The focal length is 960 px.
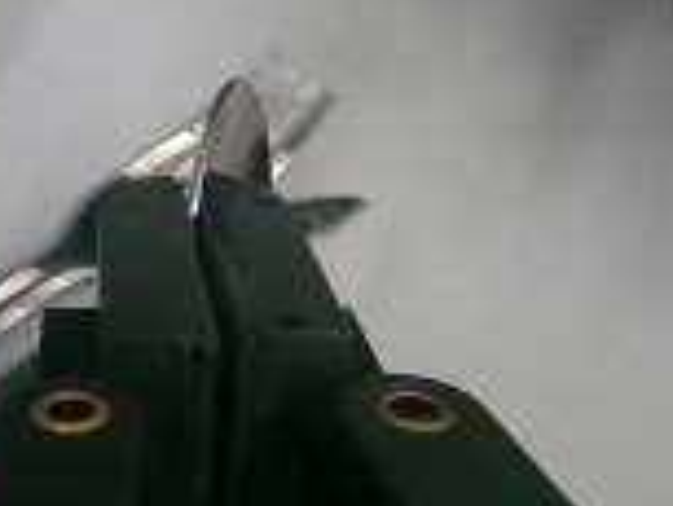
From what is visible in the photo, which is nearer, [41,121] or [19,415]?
[19,415]

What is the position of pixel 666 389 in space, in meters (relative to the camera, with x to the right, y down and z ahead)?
(0.065, 0.028, 0.220)

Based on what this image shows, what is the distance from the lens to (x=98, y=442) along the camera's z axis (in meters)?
0.066

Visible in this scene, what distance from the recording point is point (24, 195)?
0.642ft

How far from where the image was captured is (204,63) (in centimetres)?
23.0

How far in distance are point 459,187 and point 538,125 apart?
32 mm

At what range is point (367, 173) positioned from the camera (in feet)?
0.744

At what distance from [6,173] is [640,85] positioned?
16.4 cm

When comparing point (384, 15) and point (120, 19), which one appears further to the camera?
point (384, 15)

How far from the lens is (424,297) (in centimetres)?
21.4

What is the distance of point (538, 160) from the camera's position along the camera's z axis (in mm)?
244

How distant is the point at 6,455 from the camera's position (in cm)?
6.2

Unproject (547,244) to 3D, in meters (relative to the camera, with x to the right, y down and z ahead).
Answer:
(0.045, -0.002, 0.232)

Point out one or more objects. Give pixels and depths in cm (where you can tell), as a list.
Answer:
- thin metal utensil (230,134)
- knife (323,209): 21.7 cm
- fork (279,85)

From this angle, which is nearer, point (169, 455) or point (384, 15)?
point (169, 455)

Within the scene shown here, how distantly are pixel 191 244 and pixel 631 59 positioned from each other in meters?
0.206

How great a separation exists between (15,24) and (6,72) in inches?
0.63

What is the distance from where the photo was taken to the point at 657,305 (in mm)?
232
